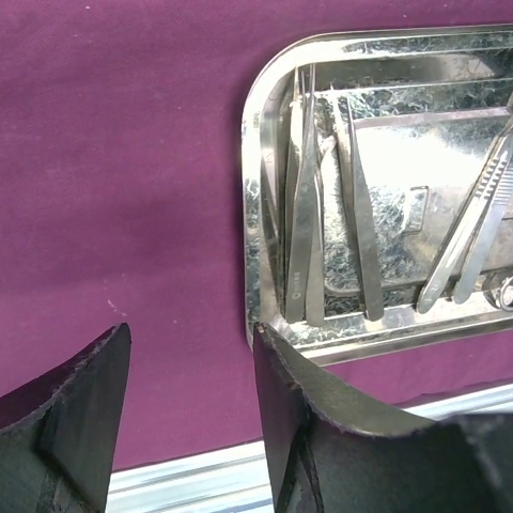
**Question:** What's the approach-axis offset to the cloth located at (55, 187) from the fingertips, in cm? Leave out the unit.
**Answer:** 6.0

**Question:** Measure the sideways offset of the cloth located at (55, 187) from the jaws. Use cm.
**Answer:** 6.0 to the left

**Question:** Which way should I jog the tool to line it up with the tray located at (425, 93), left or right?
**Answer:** right

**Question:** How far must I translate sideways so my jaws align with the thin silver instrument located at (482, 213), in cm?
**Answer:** 15.4 to the right

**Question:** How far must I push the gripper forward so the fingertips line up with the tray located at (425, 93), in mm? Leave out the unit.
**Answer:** 101

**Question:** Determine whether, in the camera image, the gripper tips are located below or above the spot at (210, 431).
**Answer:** above

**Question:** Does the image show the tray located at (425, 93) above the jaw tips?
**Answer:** yes

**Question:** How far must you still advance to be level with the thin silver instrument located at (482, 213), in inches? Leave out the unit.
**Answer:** 3.4

